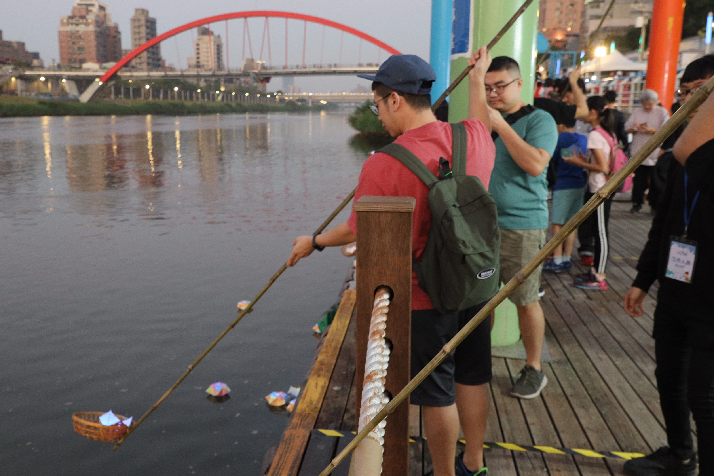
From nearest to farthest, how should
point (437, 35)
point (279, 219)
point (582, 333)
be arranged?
point (582, 333), point (437, 35), point (279, 219)

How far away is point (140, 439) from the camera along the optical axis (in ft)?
15.2

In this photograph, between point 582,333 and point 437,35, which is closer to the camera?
point 582,333

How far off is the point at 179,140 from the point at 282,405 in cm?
3530

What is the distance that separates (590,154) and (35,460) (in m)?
5.60

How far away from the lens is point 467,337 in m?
2.52

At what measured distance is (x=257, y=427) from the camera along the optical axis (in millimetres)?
4864

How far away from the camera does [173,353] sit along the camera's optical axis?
6.08 metres

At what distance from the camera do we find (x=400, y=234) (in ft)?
5.29

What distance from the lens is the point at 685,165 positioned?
99 centimetres

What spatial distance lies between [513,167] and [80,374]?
179 inches

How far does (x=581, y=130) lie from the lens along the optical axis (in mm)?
8888

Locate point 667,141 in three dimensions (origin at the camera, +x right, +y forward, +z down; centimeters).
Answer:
(319, 627, -100)

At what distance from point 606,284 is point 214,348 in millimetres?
4056

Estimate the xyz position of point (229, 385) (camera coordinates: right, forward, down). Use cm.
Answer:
(-121, 552, 139)

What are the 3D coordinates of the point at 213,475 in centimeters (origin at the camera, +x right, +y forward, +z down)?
(-104, 425, 173)

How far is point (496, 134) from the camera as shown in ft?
11.5

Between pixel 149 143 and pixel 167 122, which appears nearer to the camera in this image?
pixel 149 143

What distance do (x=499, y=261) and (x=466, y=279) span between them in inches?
36.9

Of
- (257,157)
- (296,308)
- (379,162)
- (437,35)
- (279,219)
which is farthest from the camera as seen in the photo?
(257,157)

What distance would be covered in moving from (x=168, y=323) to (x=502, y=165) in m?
4.90

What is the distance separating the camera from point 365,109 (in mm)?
43071

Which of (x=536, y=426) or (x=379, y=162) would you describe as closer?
(x=379, y=162)
